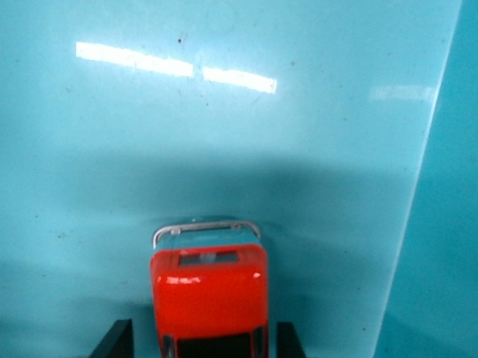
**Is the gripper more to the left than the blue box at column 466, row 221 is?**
Yes.

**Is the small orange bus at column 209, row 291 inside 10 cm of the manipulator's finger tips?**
Yes.

